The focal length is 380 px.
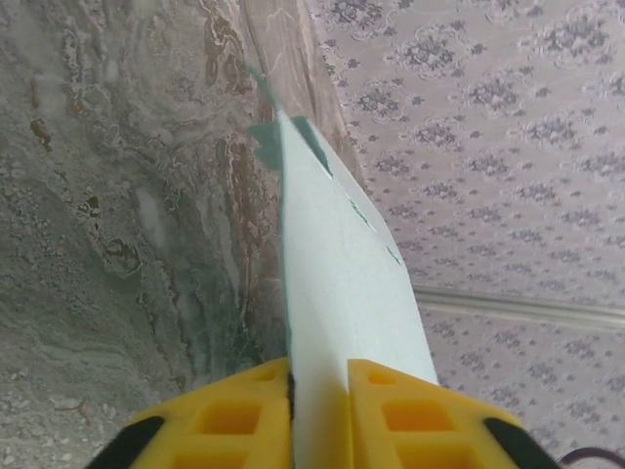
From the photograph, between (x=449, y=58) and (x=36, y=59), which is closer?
(x=36, y=59)

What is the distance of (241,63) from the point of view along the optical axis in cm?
26.1

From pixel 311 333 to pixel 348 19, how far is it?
379 mm

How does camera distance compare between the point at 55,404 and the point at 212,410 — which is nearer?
the point at 212,410

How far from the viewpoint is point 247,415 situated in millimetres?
70

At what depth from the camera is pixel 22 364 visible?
0.14 metres

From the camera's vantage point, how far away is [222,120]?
246 mm

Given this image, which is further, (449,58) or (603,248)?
(603,248)

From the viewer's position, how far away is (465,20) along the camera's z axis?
355 millimetres

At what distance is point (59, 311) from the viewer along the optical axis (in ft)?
0.51

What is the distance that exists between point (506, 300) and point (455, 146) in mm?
468

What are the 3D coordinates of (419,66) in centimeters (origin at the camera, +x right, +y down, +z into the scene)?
(11.0, -18.0, 40.9)

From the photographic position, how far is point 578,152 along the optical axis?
45.2 cm

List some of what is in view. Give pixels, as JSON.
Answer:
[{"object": "card", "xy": [337, 274]}]

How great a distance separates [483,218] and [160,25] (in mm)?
546

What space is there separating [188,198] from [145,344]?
0.08 metres

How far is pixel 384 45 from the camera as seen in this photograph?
0.40 metres

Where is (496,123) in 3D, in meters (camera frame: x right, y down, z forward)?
(0.211, -0.131, 0.447)
